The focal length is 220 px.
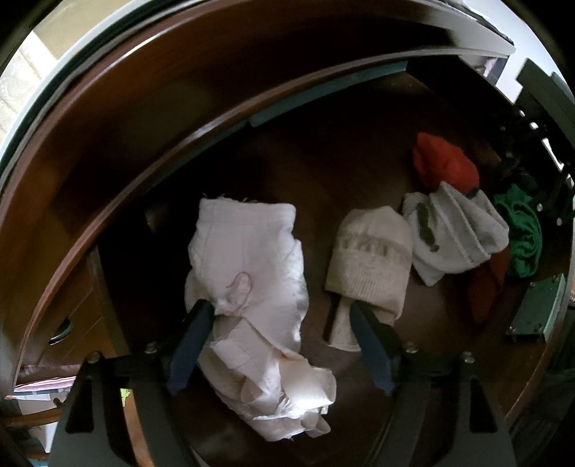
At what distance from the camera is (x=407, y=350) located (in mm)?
67

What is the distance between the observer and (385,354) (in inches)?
2.76

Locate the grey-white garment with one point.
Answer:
(452, 230)

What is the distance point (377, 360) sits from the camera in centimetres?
7.7

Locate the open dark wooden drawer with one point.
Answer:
(151, 151)

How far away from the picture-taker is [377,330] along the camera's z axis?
0.090 m

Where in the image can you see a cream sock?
[370,259]
